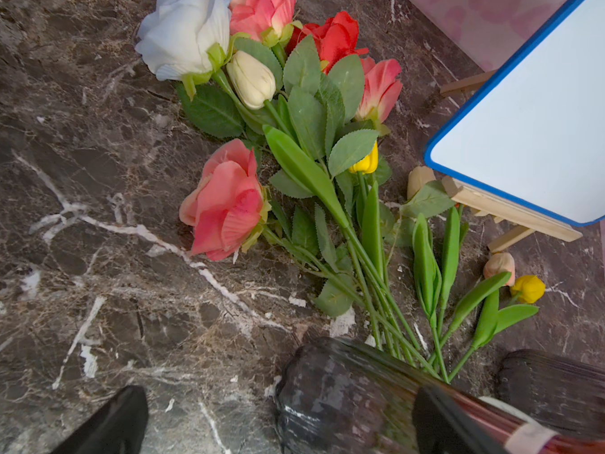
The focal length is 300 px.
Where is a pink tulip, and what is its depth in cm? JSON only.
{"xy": [383, 88], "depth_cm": 29.7}
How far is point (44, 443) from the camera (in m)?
0.178
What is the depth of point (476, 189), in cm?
28.0
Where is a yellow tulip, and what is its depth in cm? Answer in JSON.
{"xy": [529, 288], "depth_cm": 41.3}
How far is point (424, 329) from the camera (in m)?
0.344
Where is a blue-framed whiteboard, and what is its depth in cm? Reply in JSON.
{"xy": [589, 124], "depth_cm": 24.2}
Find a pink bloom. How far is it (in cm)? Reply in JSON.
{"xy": [222, 207], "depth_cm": 20.4}
